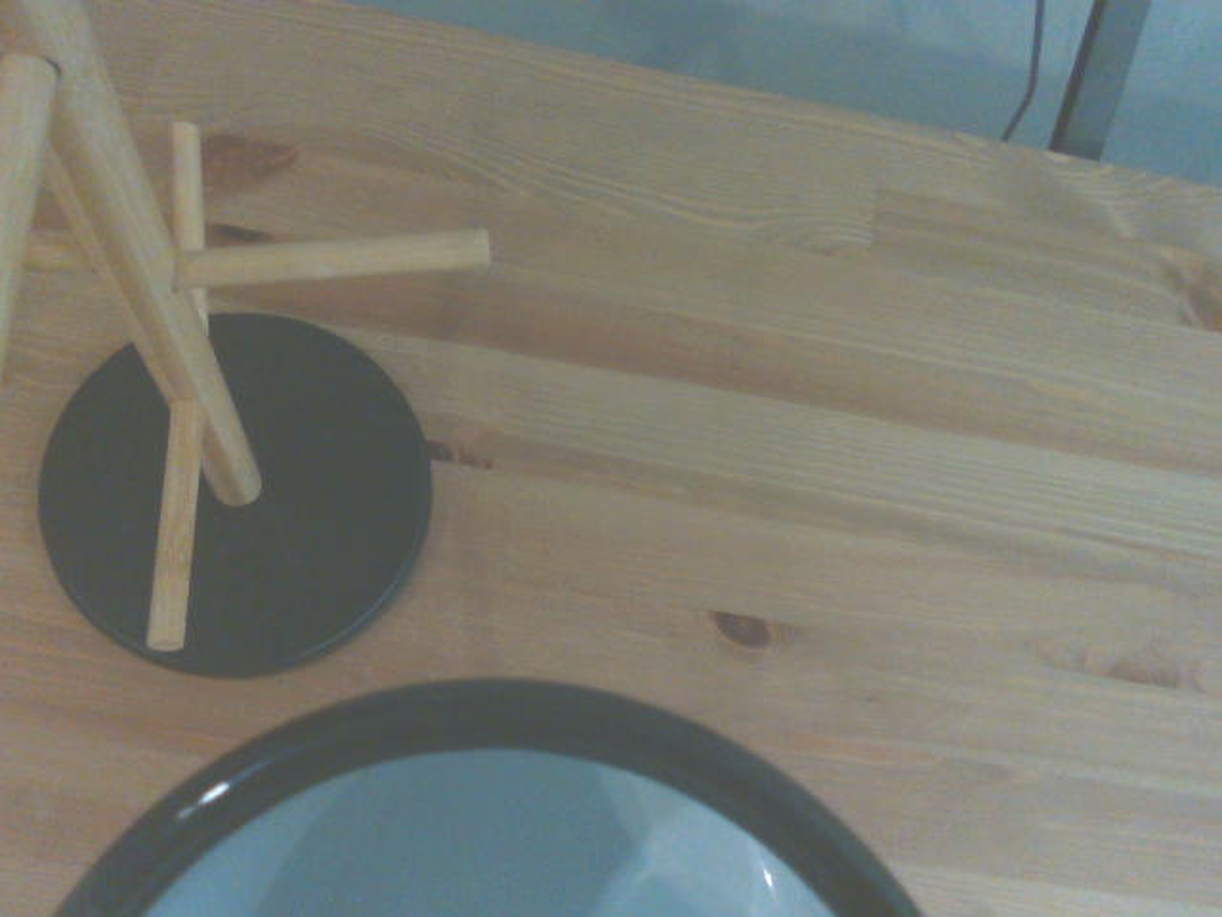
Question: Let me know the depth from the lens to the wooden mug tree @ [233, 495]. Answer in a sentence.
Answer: The range from the camera to the wooden mug tree @ [233, 495] is 0.468m.

